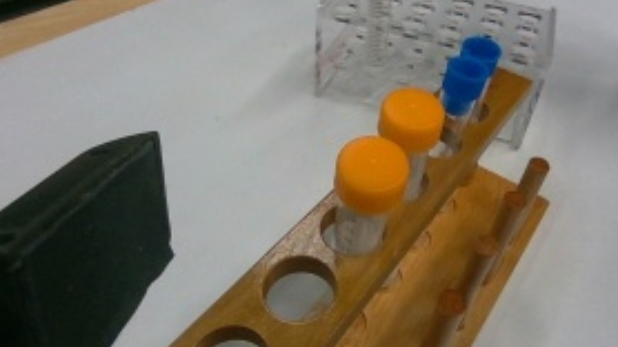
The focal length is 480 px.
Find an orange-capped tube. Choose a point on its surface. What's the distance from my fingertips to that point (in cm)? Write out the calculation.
Where the fingertips would meet: pixel (396, 166), depth ≈ 11.4 cm
Orange-capped tube: pixel (370, 181), depth ≈ 13.2 cm
Forward = object depth − fingertip depth = 13.2 − 11.4 = 1.8 cm
Right of the fingertips ≈ -0.6 cm
Down from the fingertips ≈ 0.5 cm
Straight-line distance = √(forward² + right² + down²) = √(1.8² + (-0.6)² + 0.5²) = 2.0 cm
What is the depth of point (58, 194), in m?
0.066
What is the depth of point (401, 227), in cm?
17.0
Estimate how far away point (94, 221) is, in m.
0.067
